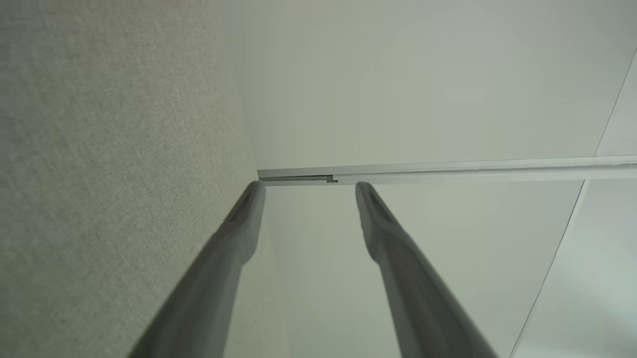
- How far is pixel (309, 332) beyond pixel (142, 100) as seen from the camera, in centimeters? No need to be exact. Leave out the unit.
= 92
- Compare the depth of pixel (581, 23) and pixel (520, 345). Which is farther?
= pixel (520, 345)
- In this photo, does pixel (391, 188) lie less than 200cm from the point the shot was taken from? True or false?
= True
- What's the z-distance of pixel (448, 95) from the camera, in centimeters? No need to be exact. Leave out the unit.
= 63
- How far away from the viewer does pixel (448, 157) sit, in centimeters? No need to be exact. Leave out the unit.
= 71
